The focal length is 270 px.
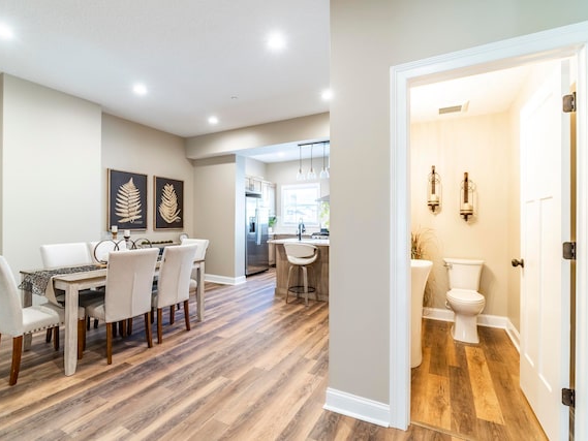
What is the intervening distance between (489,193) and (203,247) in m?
3.82

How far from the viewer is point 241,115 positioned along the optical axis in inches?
175

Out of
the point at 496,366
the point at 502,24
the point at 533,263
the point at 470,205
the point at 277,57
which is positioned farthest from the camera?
the point at 470,205

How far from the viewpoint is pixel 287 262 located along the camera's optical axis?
468 centimetres

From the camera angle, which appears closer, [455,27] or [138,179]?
[455,27]

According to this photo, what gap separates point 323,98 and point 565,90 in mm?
2759

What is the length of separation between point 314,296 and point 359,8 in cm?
376

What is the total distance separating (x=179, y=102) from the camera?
393cm

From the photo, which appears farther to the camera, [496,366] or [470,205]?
[470,205]

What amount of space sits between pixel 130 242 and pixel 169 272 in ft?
6.54

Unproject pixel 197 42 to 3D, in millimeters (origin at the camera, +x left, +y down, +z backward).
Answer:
(919, -1695, -2577)

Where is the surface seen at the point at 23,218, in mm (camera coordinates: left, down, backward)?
(3297, -27, -3244)

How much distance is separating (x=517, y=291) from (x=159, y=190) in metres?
5.52

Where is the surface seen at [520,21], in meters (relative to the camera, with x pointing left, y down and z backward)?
(-1.16, -1.03, -1.43)

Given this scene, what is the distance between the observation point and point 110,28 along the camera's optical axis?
7.75 feet

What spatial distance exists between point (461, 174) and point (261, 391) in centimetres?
336

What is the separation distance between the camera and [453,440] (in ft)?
5.15

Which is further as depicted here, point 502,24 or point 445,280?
point 445,280

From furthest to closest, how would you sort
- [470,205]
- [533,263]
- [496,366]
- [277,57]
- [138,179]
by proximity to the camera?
1. [138,179]
2. [470,205]
3. [277,57]
4. [496,366]
5. [533,263]

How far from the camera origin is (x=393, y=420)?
5.47 feet

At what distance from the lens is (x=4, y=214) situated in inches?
122

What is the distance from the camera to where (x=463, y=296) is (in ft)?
9.58

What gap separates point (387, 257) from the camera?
1.70 meters
